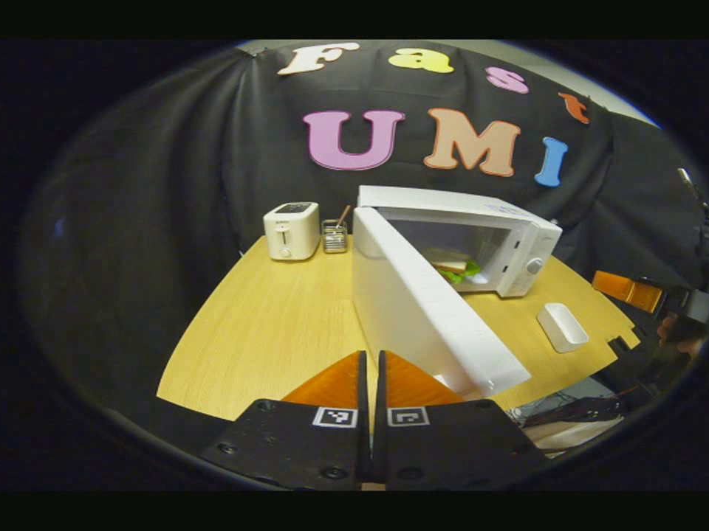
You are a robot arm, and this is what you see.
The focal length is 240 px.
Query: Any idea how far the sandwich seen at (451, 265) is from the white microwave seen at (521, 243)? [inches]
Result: That's roughly 6.4 inches.
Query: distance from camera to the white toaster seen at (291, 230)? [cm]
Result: Somewhere near 57.6 centimeters.
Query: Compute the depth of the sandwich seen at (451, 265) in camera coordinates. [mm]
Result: The depth is 471 millimeters.
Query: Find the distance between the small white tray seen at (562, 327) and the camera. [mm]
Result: Roughly 318 millimeters.
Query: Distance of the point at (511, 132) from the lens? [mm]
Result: I'd say 573 millimeters.
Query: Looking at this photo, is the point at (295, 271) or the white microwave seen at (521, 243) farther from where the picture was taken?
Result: The point at (295, 271) is further away.
